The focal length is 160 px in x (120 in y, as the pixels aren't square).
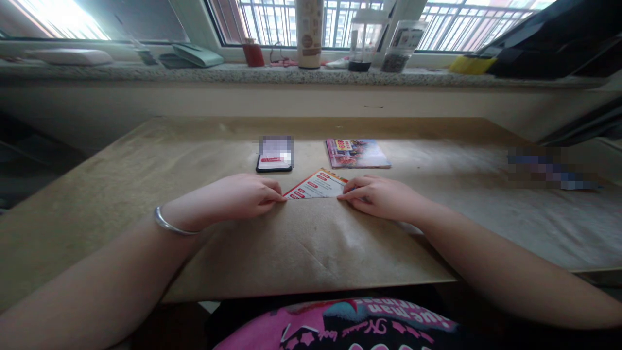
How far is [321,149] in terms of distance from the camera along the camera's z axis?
0.41 m

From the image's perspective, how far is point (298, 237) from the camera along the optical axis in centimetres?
24.0

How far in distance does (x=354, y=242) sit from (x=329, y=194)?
0.376 feet

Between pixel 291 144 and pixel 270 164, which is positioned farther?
pixel 291 144

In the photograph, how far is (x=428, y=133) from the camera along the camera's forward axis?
1.611 ft

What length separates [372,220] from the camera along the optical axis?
0.886 ft

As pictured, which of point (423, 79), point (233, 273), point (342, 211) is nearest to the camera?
point (233, 273)

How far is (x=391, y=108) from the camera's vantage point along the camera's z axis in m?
0.54

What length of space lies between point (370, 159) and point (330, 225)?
0.770ft

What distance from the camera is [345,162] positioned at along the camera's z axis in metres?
0.37

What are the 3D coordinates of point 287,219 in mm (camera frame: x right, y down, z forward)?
(-48, 97, 263)

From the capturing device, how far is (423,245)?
9.44 inches

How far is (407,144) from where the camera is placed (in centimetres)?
44.4

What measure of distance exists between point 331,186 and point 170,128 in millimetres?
529

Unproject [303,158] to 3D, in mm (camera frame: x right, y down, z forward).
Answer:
(-30, -57, 378)

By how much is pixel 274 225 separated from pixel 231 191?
0.355 feet

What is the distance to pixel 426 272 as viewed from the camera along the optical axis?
211mm

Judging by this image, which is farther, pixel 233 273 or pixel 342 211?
pixel 342 211

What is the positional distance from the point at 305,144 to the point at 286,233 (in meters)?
0.29

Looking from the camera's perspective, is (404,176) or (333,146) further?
(333,146)

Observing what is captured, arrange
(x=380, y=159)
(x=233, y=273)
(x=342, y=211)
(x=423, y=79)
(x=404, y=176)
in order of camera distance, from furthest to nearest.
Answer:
(x=423, y=79) → (x=380, y=159) → (x=404, y=176) → (x=342, y=211) → (x=233, y=273)

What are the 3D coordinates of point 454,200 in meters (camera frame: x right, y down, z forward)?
(0.264, 0.063, 0.297)

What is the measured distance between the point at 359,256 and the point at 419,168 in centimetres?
29.3
